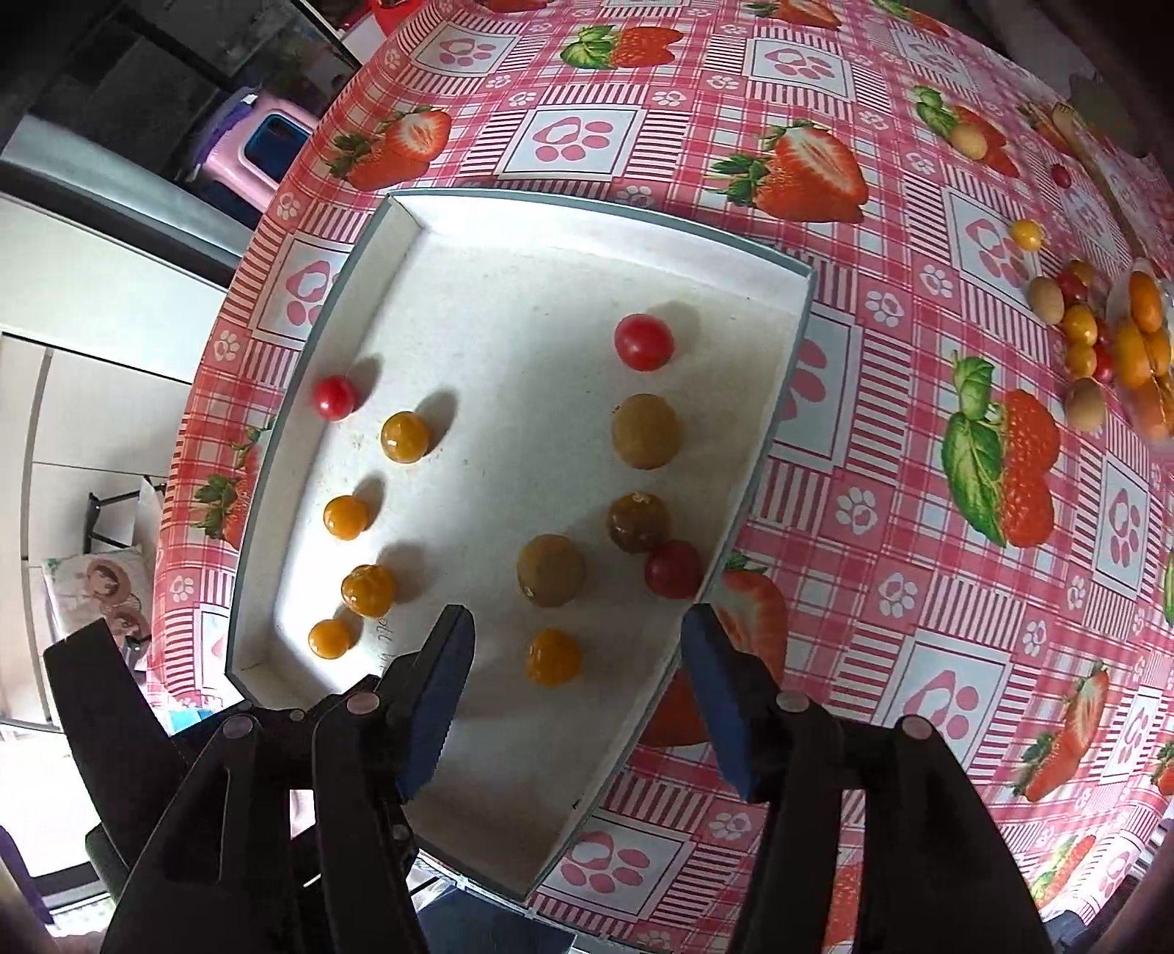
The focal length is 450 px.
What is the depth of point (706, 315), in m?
0.17
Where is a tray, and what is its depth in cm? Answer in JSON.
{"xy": [475, 310], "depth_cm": 19.6}
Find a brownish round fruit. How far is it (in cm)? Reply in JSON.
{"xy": [646, 428], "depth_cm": 15.1}
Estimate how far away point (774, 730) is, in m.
0.07
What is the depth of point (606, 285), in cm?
18.1
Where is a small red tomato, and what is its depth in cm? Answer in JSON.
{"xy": [646, 343], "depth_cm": 15.7}
